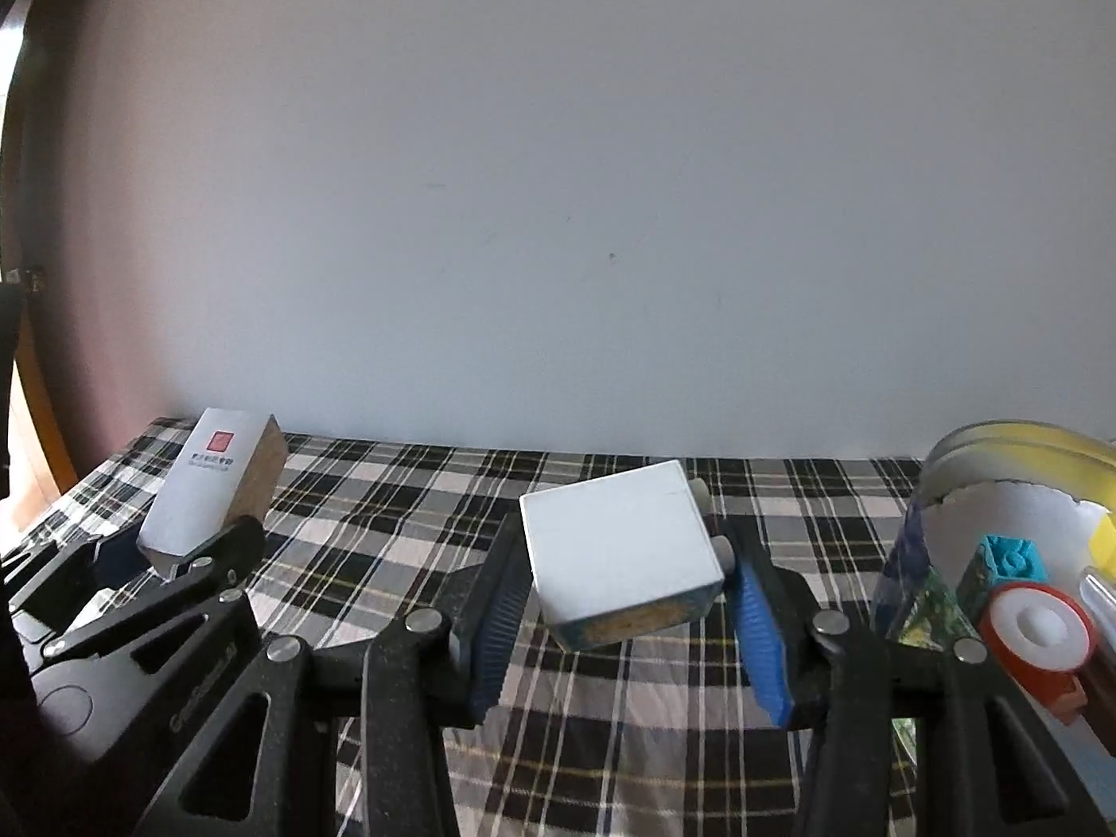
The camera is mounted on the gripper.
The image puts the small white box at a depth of 0.096 m.
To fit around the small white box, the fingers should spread 0.037 m.
